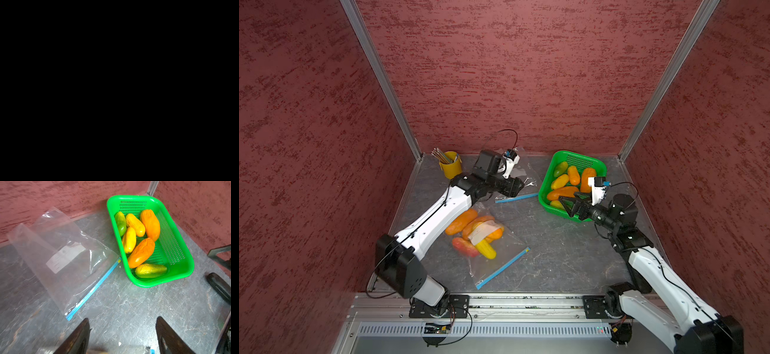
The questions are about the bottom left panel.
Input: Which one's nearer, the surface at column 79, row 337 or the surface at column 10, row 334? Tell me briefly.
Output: It's the surface at column 79, row 337.
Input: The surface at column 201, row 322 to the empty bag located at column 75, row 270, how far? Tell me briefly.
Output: It's about 20.3 inches.
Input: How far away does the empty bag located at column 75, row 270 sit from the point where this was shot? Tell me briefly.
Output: About 14.3 inches.
